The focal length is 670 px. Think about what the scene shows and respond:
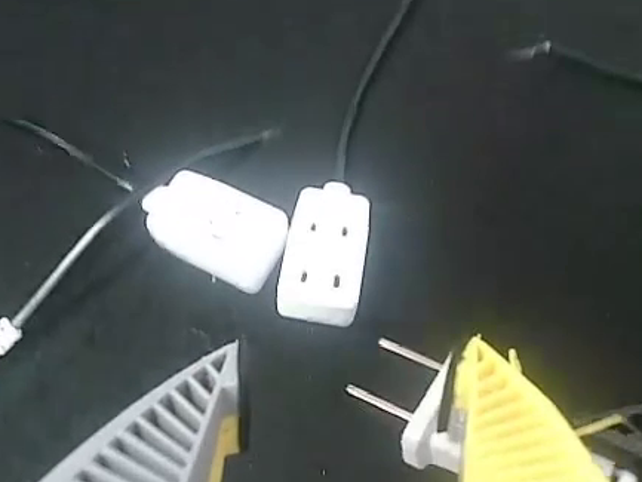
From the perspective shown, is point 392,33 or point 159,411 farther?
point 392,33

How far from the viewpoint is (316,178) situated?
0.288m

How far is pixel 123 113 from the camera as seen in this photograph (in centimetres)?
30.4

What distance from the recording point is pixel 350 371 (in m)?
0.251

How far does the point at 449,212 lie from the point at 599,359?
8.1cm

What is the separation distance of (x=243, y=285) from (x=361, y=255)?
46 millimetres

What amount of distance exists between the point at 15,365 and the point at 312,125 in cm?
15.6

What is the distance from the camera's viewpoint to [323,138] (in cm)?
29.8

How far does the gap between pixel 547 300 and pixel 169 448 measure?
7.92 inches

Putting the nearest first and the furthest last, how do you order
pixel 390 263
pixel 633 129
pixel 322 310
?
pixel 322 310 < pixel 390 263 < pixel 633 129

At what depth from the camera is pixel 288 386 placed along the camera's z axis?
9.74 inches

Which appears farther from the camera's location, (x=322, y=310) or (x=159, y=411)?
(x=322, y=310)

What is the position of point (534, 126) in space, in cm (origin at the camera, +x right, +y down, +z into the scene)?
(9.4, -5.0, 30.2)

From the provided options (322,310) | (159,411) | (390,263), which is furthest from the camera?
(390,263)

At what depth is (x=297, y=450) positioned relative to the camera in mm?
237

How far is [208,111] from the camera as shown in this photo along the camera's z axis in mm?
304

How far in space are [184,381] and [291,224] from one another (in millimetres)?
172

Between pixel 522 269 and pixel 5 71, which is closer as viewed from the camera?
pixel 522 269

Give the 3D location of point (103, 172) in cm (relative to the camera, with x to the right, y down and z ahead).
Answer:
(-9.3, -2.9, 28.8)

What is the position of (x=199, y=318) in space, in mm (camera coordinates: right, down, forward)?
(-47, 30, 259)

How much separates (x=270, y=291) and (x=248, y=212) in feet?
0.107

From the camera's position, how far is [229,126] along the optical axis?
0.300 m

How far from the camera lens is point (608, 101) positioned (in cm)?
30.8
